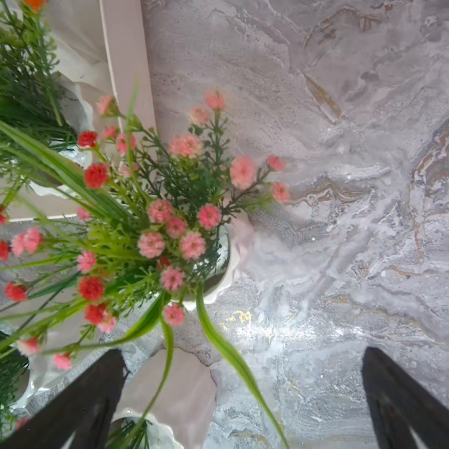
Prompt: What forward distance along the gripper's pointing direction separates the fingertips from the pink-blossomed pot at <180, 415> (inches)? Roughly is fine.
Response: 2 in

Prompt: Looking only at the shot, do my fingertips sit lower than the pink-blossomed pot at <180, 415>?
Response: no

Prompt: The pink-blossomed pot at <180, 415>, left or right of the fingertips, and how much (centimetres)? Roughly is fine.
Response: left by 5 cm

